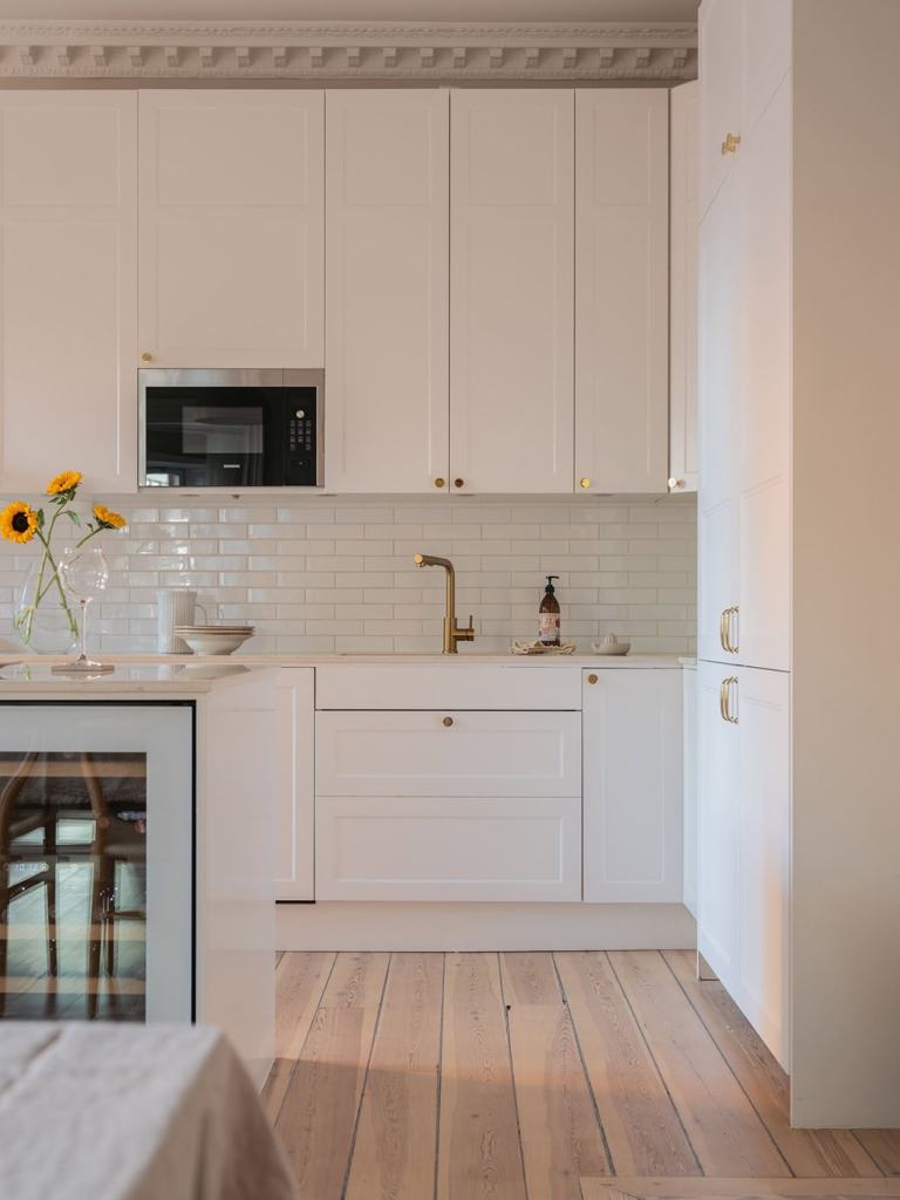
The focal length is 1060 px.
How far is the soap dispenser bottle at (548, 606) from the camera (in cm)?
366.6
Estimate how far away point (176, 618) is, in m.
3.72
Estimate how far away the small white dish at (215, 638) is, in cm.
350.2
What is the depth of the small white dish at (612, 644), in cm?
354.7
